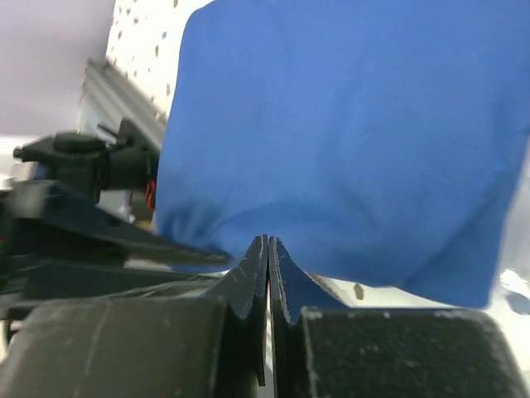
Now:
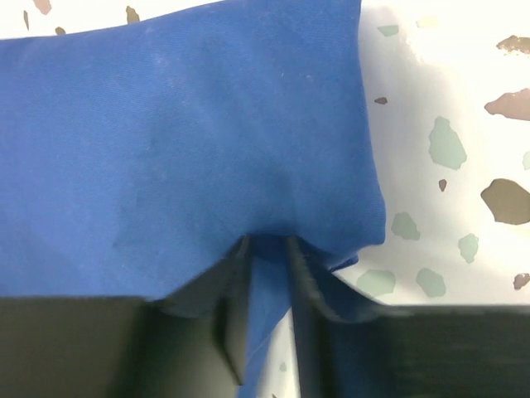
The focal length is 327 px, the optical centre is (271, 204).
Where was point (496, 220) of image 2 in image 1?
out of view
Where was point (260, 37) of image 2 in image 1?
out of view
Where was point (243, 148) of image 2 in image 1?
out of view
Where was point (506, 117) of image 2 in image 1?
out of view
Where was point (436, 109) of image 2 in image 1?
out of view
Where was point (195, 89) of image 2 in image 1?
out of view
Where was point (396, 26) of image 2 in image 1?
out of view
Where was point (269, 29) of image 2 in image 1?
out of view
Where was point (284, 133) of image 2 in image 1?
out of view
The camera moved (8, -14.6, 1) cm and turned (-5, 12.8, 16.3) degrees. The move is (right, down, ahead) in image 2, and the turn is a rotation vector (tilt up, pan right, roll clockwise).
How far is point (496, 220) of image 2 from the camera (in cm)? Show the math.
In image 1: out of view, so can't triangulate
Depth ≈ 13.5 cm
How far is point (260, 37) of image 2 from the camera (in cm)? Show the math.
In image 1: out of view, so can't triangulate
Depth ≈ 11.2 cm
